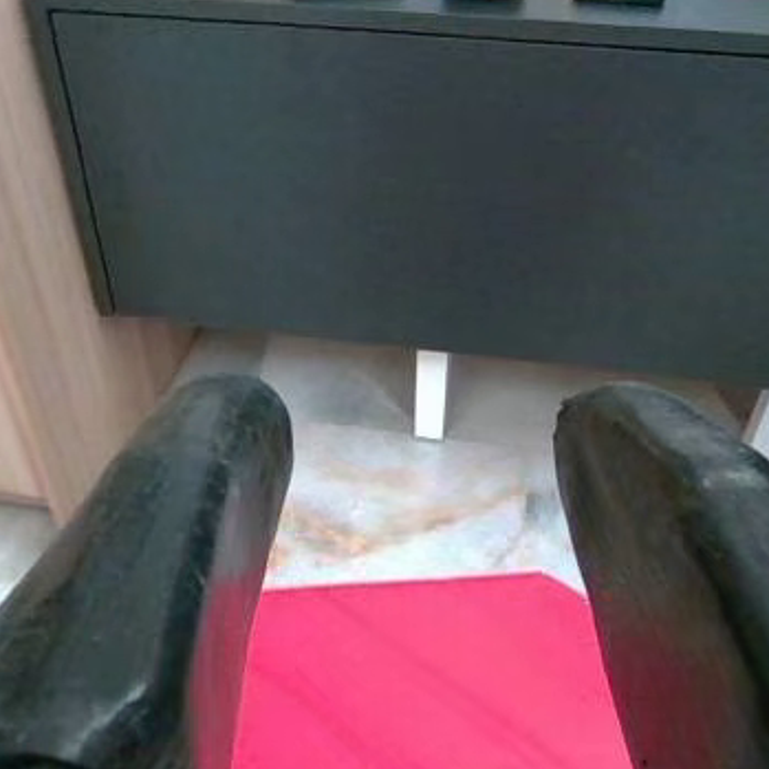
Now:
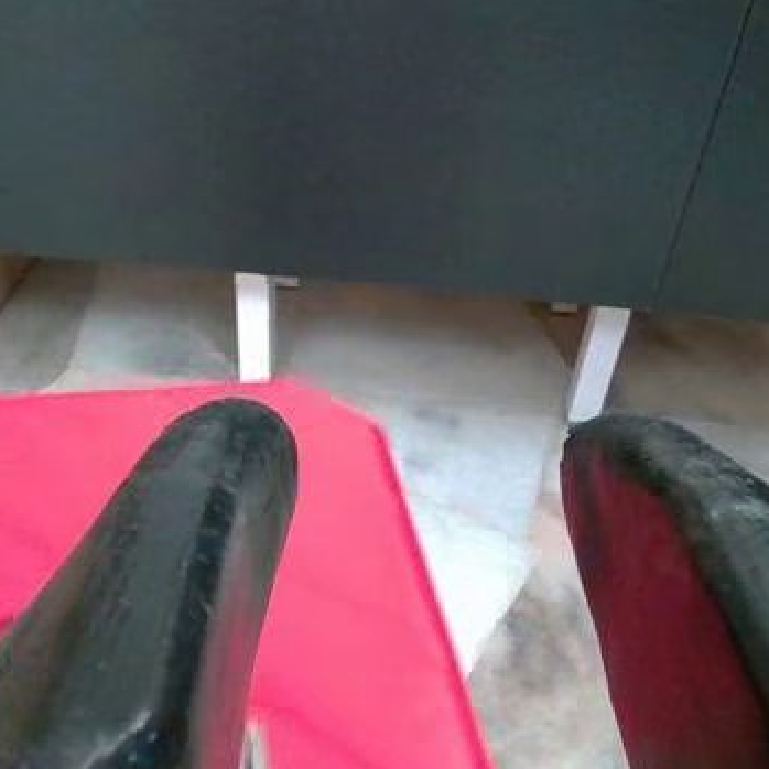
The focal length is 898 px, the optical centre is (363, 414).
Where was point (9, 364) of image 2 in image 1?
hidden
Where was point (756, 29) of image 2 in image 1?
out of view
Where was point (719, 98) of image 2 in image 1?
out of view
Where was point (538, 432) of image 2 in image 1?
hidden
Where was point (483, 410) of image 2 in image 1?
hidden
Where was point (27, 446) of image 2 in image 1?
[339, 640]
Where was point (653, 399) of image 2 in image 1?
out of view
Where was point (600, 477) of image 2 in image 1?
on the gripper
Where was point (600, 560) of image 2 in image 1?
on the gripper
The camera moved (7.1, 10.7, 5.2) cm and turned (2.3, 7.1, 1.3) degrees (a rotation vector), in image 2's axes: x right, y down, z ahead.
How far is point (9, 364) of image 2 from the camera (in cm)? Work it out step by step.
Match in image 1: hidden, so can't triangulate
Depth by eye ≈ 106.8 cm
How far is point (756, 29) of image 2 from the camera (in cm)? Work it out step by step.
Match in image 1: out of view, so can't triangulate
Depth by eye ≈ 68.5 cm
